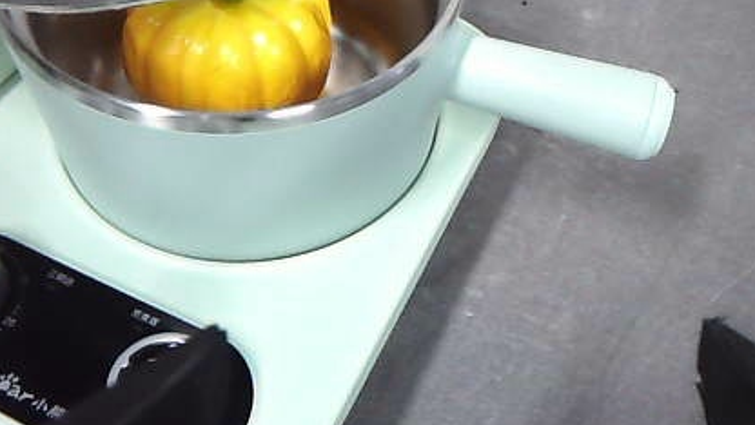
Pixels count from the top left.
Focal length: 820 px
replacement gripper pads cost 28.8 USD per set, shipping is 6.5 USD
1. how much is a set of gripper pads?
28.8 USD
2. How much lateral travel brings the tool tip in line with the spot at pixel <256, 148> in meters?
0.063 meters to the left
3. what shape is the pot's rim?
round
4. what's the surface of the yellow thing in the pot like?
shiny with vertical ribs
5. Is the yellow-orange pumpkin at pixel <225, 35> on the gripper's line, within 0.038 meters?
no
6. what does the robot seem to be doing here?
a toy-like cooking task with a pot
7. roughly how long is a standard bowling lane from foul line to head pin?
It's about 18.3 metres (60 feet) from the foul line to the head pin.
